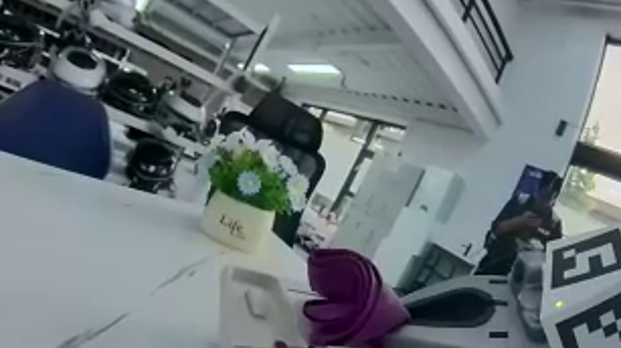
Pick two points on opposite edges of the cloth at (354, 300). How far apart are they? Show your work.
Real size ~ 7.2 cm
Endpoints: (315, 296), (404, 305)
Size in the image = sqrt((404 - 315)**2 + (305 - 296)**2) = 89 px
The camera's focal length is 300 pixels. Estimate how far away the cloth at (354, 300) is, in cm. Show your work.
Distance from the camera = focal length * real size / size in the image = 300 * 7.2 / 89 = 24.3 cm
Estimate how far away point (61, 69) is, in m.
1.326
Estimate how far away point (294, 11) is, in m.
3.424
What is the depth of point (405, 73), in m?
3.694
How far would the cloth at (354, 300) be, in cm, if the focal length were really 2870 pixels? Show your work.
Distance from the camera = focal length * real size / size in the image = 2870 * 7.2 / 89 = 232.2 cm
